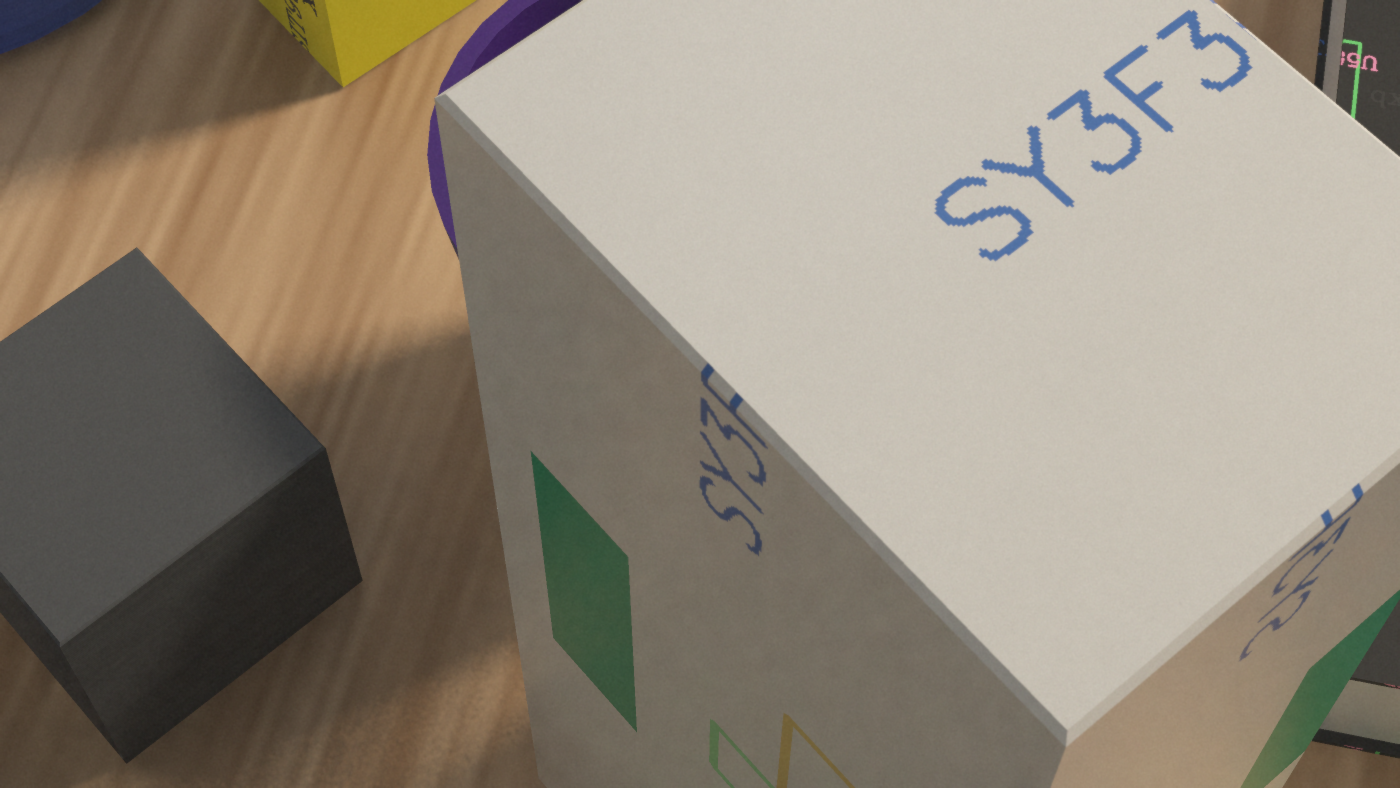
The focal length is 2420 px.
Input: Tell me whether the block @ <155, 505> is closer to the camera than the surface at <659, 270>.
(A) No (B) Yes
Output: A
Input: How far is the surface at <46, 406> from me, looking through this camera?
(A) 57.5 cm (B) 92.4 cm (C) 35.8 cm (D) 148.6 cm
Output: C
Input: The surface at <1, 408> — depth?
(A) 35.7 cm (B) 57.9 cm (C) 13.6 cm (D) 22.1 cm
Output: A
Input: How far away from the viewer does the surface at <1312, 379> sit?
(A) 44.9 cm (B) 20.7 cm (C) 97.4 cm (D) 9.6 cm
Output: B
